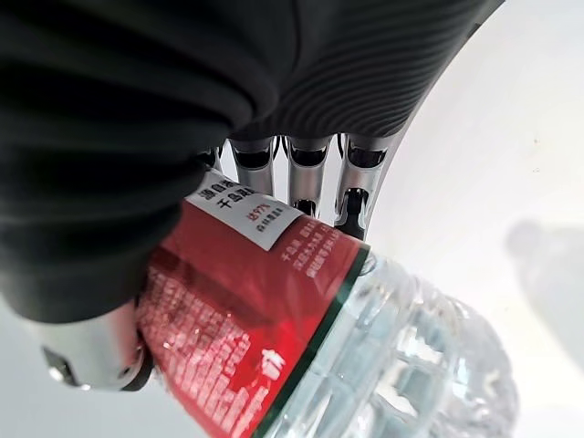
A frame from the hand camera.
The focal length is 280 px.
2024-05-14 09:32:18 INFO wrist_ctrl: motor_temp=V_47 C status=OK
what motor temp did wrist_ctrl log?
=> The logged motor temp is V_47 C.
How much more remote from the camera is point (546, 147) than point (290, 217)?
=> Roughly 14.6 centimetres
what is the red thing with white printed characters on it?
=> It's a label wrapped around a bottle.
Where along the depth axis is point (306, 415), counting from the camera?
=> Roughly 7.0 centimetres
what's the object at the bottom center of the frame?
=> a clear plastic bottle
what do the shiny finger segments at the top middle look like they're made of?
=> They look like silver-colored metal.
